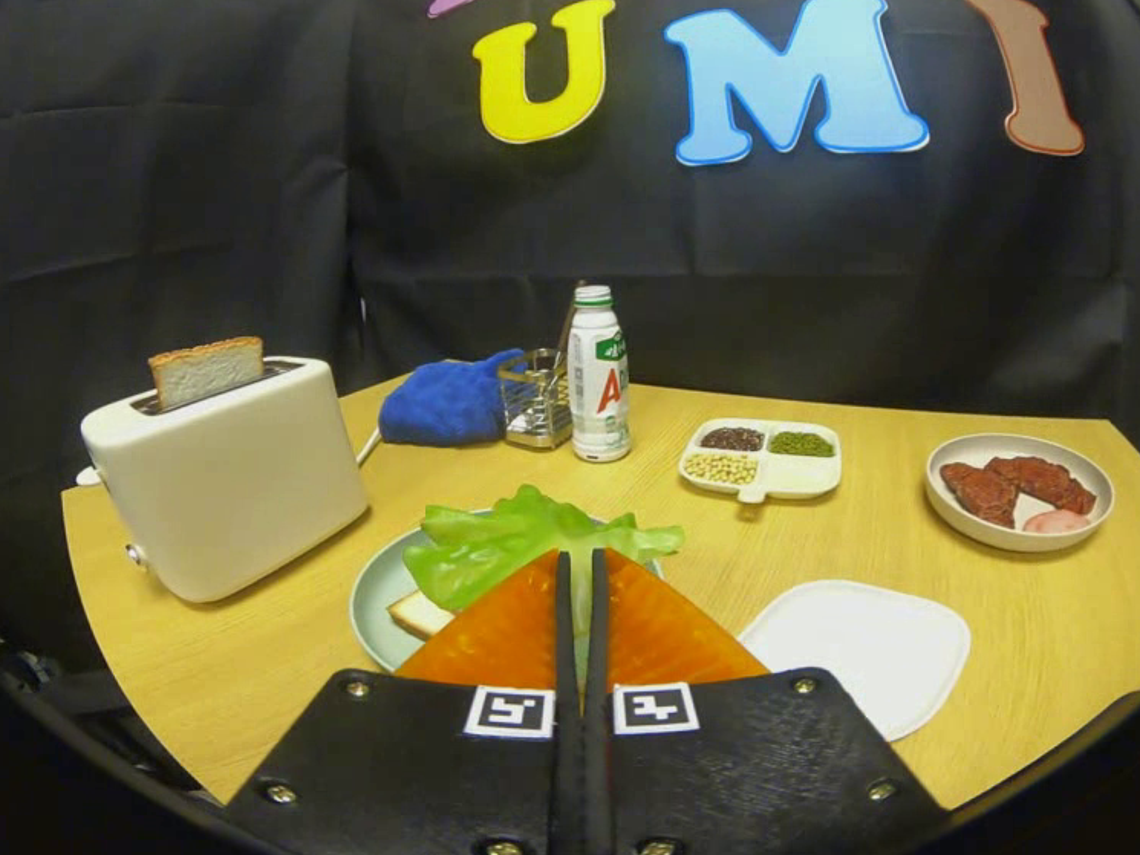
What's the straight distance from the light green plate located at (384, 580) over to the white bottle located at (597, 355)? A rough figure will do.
They're about 31 cm apart.

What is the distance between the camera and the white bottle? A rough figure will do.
I'd estimate 50 cm.

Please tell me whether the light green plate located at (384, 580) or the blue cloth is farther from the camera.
The blue cloth, I'd say.

